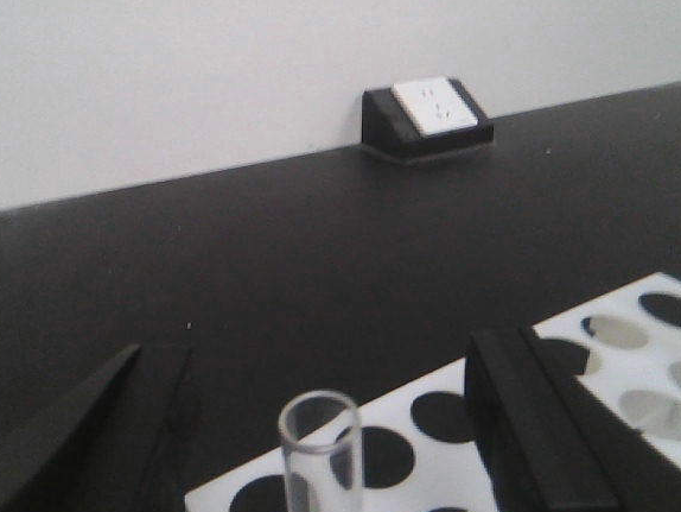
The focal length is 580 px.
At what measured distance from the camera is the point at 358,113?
28.87 inches

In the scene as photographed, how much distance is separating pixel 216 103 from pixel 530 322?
1.339 ft

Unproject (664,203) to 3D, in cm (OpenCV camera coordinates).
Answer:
(31.5, -5.1, 57.5)

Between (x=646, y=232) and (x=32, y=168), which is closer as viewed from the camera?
(x=646, y=232)

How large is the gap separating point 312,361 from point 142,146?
360mm

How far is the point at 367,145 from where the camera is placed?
73.5 centimetres

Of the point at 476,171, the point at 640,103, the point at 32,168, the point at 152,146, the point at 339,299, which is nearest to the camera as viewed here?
the point at 339,299

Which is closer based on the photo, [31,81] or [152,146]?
[31,81]

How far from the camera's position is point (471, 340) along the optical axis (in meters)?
0.113

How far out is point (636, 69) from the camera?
100.0cm

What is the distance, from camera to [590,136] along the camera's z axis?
2.546 ft

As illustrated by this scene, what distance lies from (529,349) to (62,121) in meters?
0.560

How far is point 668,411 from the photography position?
189 mm

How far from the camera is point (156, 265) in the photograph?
46.3 cm

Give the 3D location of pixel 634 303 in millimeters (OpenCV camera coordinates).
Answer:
(122, 19, 247)

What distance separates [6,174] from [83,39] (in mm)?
146

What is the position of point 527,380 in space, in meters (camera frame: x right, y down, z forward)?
(0.030, 0.020, 0.096)

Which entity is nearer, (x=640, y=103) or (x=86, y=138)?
(x=86, y=138)

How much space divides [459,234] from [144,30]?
0.360 meters

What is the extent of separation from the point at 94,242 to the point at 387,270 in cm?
25.2

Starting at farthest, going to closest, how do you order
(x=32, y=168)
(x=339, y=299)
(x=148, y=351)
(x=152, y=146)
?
(x=152, y=146)
(x=32, y=168)
(x=339, y=299)
(x=148, y=351)

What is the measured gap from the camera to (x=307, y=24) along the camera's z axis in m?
0.645

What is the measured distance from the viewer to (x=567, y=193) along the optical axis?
23.56 inches
